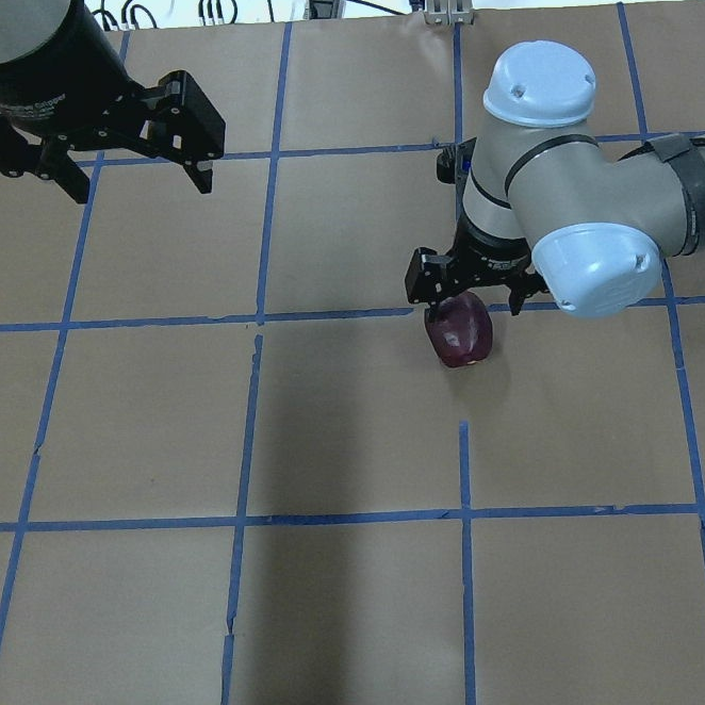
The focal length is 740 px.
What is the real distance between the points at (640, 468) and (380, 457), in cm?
28.1
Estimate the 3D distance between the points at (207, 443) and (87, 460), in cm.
13.3
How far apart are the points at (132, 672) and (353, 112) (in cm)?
71.6
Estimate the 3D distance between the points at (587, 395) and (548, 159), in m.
0.39
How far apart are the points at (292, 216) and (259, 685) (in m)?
0.54
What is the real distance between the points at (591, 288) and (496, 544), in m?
0.39
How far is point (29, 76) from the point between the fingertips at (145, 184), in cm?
16.3
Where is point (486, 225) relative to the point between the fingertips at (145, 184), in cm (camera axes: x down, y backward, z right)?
2.0, -7.7, 25.5
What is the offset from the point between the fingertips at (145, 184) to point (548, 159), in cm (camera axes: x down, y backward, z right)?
-1.0, 3.9, 29.1
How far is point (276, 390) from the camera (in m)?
0.86
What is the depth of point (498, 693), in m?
0.71
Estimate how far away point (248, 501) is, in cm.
80.1
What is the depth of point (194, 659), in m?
0.74
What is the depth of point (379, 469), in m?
0.81
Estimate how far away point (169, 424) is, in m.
0.84
